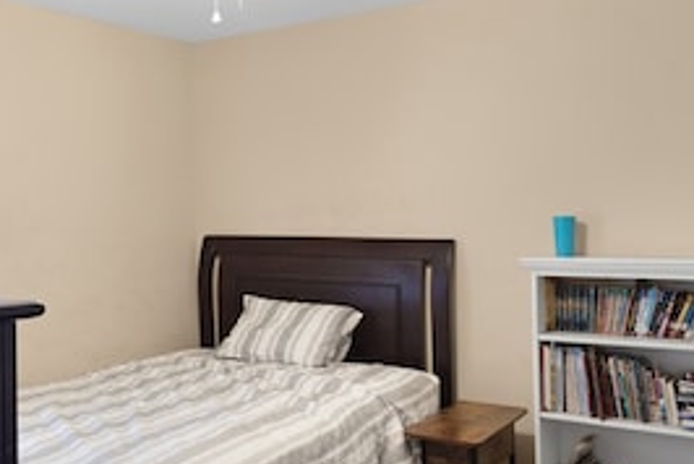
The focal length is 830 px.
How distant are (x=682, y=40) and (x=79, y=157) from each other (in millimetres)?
2631

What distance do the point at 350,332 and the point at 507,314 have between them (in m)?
0.71

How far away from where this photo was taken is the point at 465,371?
3853 mm

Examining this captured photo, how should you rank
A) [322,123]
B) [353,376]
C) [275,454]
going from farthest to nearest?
[322,123] > [353,376] > [275,454]

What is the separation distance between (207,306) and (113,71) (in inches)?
53.8

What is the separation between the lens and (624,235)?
3.52 metres

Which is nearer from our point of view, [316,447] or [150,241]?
[316,447]

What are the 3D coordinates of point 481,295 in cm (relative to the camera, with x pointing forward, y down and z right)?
(381, 28, 57)

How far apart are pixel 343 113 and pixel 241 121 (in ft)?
2.07

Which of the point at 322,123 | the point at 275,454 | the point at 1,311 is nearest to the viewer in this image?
the point at 1,311

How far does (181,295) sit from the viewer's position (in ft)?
14.7

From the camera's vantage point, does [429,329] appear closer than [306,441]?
No

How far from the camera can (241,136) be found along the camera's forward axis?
14.6ft

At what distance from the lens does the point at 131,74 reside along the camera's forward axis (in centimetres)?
421

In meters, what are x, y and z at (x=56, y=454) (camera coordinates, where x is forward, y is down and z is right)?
(2.38, 0.66, -0.87)

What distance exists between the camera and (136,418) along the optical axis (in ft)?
9.46

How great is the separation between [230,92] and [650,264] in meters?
2.30

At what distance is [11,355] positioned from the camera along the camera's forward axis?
0.92m

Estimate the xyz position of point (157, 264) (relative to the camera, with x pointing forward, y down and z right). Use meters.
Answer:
(4.34, 0.17, -1.02)

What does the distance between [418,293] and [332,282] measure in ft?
1.47

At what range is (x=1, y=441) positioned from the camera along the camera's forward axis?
0.90 m

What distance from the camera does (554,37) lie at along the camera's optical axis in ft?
11.9
